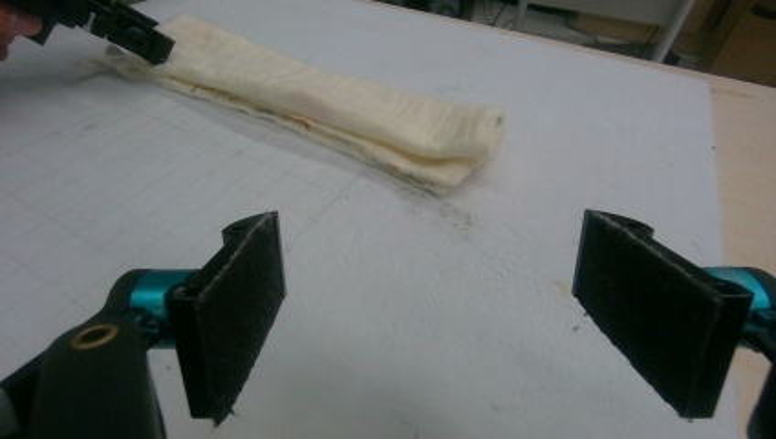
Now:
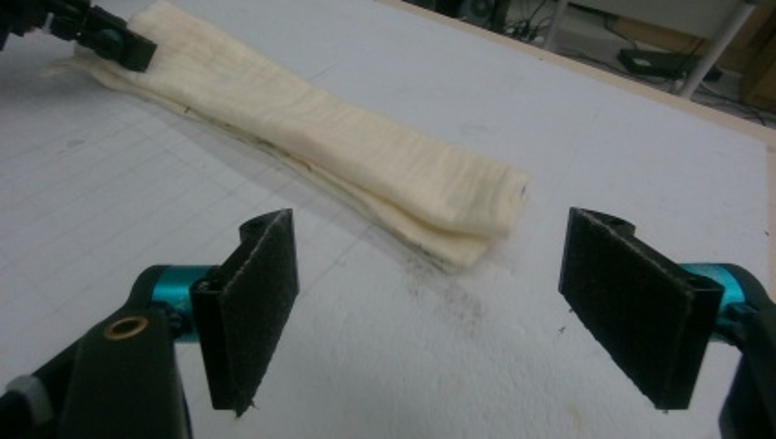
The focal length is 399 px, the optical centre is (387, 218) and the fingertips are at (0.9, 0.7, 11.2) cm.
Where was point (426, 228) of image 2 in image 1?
[416, 162]
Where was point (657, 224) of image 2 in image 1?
[619, 147]
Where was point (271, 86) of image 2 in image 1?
[270, 62]
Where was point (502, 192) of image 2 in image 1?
[480, 121]
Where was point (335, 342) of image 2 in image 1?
[347, 254]
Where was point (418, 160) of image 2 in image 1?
[405, 110]
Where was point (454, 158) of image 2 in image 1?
[437, 106]
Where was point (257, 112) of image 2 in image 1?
[259, 78]
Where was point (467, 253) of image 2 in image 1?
[454, 174]
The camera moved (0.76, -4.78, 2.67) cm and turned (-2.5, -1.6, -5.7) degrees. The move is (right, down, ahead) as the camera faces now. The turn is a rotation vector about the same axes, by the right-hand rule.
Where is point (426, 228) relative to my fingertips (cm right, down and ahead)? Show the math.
Match in image 1: (416, 162)
Lens distortion: small
Without the rotation = (416, 162) rotated by (2.5, 1.6, 5.7) degrees = (434, 148)
Shift in y = 148 - 228 = -80 px
Pixels from centre = 148 - 218 = -70 px
Depth = (focal length * move down - pixels from centre * move ahead) / shift = (399 * (-4.78) - (-70) * 2.67) / (-80) = (-1907.22 - (-186.9)) / (-80) = -1720.32 / (-80) = 21.5 cm
Right of the camera = (x - centre x) * depth / focal length = (426 - 387) * 21.5 / 399 = 2.1 cm
Down from the camera = (y - centre y) * depth / focal length = (228 - 218) * 21.5 / 399 = 0.5 cm
Offset = (right, down, depth) - fingertips = (2.1, 0.5, 21.5) - (0.9, 0.7, 11.2) = (1.2, -0.2, 10.3) cm
Would the fingertips close on that exact spot? no
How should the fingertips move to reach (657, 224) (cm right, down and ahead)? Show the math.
Match in image 1: (619, 147)
Lens distortion: small
Without the rotation = (619, 147) rotated by (2.5, 1.6, 5.7) degrees = (643, 152)
Shift in y = 152 - 224 = -72 px
Pixels from centre = 152 - 218 = -66 px
Depth = (focal length * move down - pixels from centre * move ahead) / shift = (399 * (-4.78) - (-66) * 2.67) / (-72) = (-1907.22 - (-176.22)) / (-72) = -1731 / (-72) = 24.0 cm
Right of the camera ≈ 16.4 cm
Down from the camera ≈ 0.3 cm
Offset = (right, down, depth) - fingertips = (16.4, 0.3, 24.0) - (0.9, 0.7, 11.2) = (15.5, -0.4, 12.8) cm
Would the fingertips close on that exact spot? no
